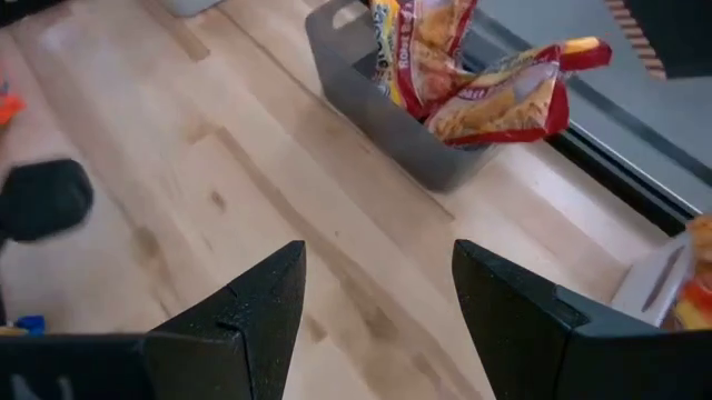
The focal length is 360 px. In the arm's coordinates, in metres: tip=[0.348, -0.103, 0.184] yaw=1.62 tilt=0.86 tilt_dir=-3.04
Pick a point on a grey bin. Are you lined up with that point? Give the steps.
Grey bin: pixel (383, 127)
Spot straight below the gripper: (383, 341)
Gap right in the picture ≈ 0.005 m
Gap up in the picture ≈ 0.169 m
Picture right, in the arm's axes = (cos(yaw), sin(yaw)) = (cos(1.62), sin(1.62)) = (-0.049, 0.999)
Picture up, in the arm's axes = (-sin(yaw), cos(yaw)) = (-0.999, -0.049)
Move = gap right × picture right + gap up × picture up = 0.005 × (-0.049, 0.999) + 0.169 × (-0.999, -0.049) = (-0.169, -0.003) m
Target = tip + move = (0.348, -0.103) + (-0.169, -0.003) = (0.179, -0.106) m
Length of the move = √((-0.169)² + (-0.003)²) = 0.169 m
Lined up (within 0.02 m)? 0.169 ≥ 0.02, so no
